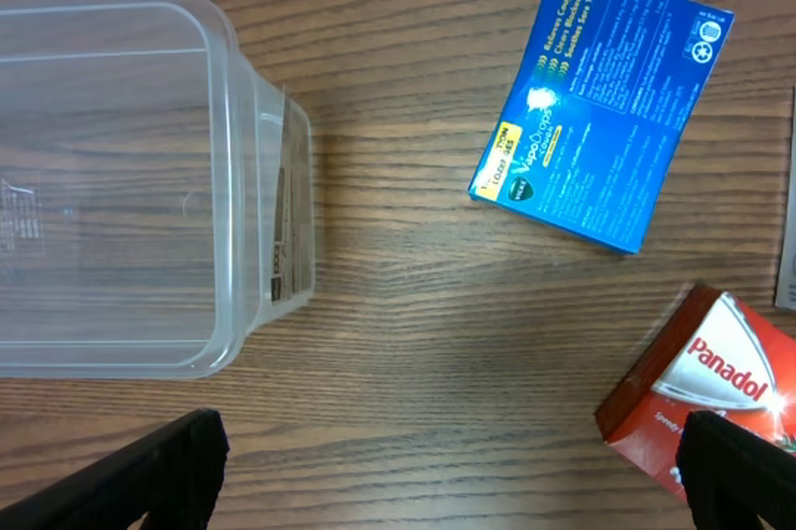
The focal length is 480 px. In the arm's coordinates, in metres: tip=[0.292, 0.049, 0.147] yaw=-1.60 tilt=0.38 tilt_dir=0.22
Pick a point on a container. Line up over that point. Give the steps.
Container: pixel (146, 230)
Going straight down, the gripper lands at: (476, 311)
Offset right in the image ~ -0.189 m
Offset up in the image ~ 0.043 m
Image right, in the arm's axes = (cos(yaw), sin(yaw)) = (cos(-1.60), sin(-1.60)) = (-0.029, -1.000)
Image up, in the arm's axes = (-sin(yaw), cos(yaw)) = (1.000, -0.029)
Move = offset right * image right + offset up * image up = -0.189 * (-0.029, -1.000) + 0.043 * (1.000, -0.029) = (0.048, 0.188) m
New position = tip + move = (0.292, 0.049) + (0.048, 0.188) = (0.340, 0.237) m
Distance to move = sqrt(0.048**2 + 0.188**2) = 0.194 m
Lined up before moving (within 0.02 m)? 0.194 >= 0.02, so no
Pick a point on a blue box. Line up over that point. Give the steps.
Blue box: pixel (621, 53)
Going straight down, the gripper lands at: (476, 311)
Offset right in the image ~ 0.064 m
Offset up in the image ~ 0.121 m
Image right, in the arm's axes = (cos(yaw), sin(yaw)) = (cos(-1.60), sin(-1.60)) = (-0.029, -1.000)
Image up, in the arm's axes = (-sin(yaw), cos(yaw)) = (1.000, -0.029)
Move = offset right * image right + offset up * image up = 0.064 * (-0.029, -1.000) + 0.121 * (1.000, -0.029) = (0.119, -0.068) m
New position = tip + move = (0.292, 0.049) + (0.119, -0.068) = (0.411, -0.019) m
Distance to move = sqrt(0.119**2 + (-0.068)**2) = 0.137 m
Lined up before moving (within 0.02 m)? 0.137 >= 0.02, so no
